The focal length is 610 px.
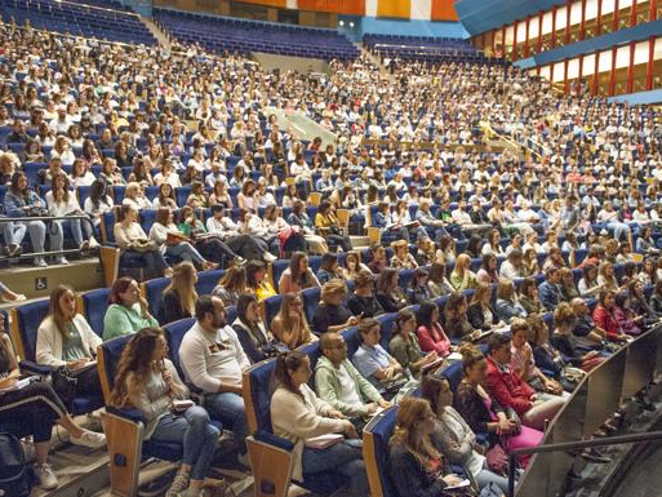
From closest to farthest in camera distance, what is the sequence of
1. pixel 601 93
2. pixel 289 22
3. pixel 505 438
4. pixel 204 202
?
pixel 505 438 → pixel 204 202 → pixel 601 93 → pixel 289 22

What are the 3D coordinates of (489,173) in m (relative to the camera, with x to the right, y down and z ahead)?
(2.32, -1.09, 8.99)

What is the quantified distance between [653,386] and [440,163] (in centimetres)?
481

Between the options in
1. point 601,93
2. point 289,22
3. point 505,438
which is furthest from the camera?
point 289,22

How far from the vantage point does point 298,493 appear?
225 centimetres

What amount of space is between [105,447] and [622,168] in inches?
399

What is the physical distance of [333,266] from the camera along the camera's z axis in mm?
3973

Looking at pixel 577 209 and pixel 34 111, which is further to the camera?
pixel 577 209

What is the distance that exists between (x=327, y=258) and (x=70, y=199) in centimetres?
165

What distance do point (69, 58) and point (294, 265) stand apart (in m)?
5.86

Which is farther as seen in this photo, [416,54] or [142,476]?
[416,54]

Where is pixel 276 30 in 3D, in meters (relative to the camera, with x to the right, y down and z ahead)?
(-1.57, -6.31, 17.77)

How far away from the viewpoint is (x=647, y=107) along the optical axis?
13826mm

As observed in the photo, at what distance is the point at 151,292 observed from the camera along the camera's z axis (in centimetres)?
304

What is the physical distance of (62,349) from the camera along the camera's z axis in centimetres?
237

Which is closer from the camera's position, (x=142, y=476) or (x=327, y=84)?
(x=142, y=476)

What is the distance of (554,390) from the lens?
10.6 feet

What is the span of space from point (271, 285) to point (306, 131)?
5.64 meters

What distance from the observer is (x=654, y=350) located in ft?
12.3

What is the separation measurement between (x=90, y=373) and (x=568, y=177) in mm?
8388

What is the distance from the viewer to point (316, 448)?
6.80 feet

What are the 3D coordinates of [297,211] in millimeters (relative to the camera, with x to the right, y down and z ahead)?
(-275, -306, 5025)

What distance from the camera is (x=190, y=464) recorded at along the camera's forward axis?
207cm
